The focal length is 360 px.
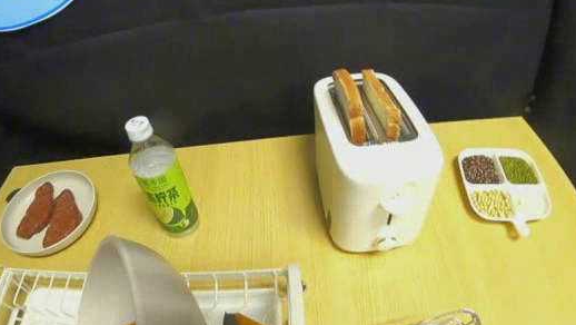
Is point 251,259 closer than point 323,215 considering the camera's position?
Yes

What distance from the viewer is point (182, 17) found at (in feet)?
1.75

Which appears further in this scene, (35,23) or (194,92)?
(194,92)

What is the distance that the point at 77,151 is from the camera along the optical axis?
68.6cm

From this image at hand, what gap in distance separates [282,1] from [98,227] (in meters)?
0.51

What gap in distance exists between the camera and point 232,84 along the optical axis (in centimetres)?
64.5

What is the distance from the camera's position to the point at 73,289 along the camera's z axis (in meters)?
0.39

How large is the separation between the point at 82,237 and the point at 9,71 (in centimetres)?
39.4

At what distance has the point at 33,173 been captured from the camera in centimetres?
60.2

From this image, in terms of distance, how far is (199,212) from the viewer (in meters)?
0.52

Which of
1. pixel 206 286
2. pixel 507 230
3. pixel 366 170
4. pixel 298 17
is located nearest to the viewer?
pixel 366 170

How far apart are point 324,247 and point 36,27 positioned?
61.0 centimetres

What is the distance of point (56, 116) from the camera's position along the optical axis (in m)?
0.61

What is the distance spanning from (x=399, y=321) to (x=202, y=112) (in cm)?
53.0

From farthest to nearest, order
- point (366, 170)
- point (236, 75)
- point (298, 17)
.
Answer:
1. point (236, 75)
2. point (298, 17)
3. point (366, 170)

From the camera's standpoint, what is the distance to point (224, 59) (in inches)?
23.86

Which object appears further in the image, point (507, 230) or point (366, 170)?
point (507, 230)

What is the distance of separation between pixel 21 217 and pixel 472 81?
0.97m

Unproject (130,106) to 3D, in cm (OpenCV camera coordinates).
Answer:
(-29.1, -12.5, 63.3)

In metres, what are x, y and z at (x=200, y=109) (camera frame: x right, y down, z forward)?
(-0.163, -0.116, 0.672)

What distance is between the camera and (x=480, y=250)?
1.401ft

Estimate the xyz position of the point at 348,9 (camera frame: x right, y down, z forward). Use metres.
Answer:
(0.119, -0.301, 0.581)
